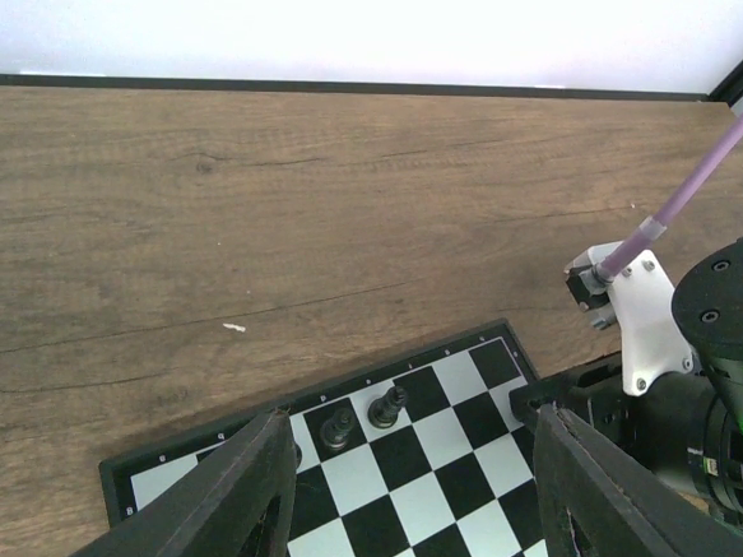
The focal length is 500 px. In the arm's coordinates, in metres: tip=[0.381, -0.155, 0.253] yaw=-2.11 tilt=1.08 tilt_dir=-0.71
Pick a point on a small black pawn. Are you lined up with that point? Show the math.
Small black pawn: at (335, 432)
Spot straight below the gripper: (293, 554)
Offset right in the image ≈ 0.015 m
Offset up in the image ≈ 0.061 m
Image right, in the arm's axes = (cos(yaw), sin(yaw)) = (cos(-2.11), sin(-2.11)) = (-0.513, -0.858)
Image up, in the arm's axes = (-sin(yaw), cos(yaw)) = (0.858, -0.513)
Move = offset right × image right + offset up × image up = 0.015 × (-0.513, -0.858) + 0.061 × (0.858, -0.513) = (0.045, -0.044) m
Target = tip + move = (0.381, -0.155) + (0.045, -0.044) = (0.426, -0.199) m
Distance to move = √(0.045² + (-0.044)²) = 0.063 m
Lined up (within 0.02 m)? 0.063 ≥ 0.02, so no
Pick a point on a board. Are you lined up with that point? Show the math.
Board: at (431, 487)
Spot straight below the gripper: (293, 554)
Offset right in the image ≈ 0.078 m
Offset up in the image ≈ 0.035 m
Image right, in the arm's axes = (cos(yaw), sin(yaw)) = (cos(-2.11), sin(-2.11)) = (-0.513, -0.858)
Image up, in the arm's axes = (-sin(yaw), cos(yaw)) = (0.858, -0.513)
Move = offset right × image right + offset up × image up = 0.078 × (-0.513, -0.858) + 0.035 × (0.858, -0.513) = (-0.010, -0.085) m
Target = tip + move = (0.381, -0.155) + (-0.010, -0.085) = (0.371, -0.240) m
Distance to move = √((-0.010)² + (-0.085)²) = 0.086 m
Lined up (within 0.02 m)? 0.086 ≥ 0.02, so no
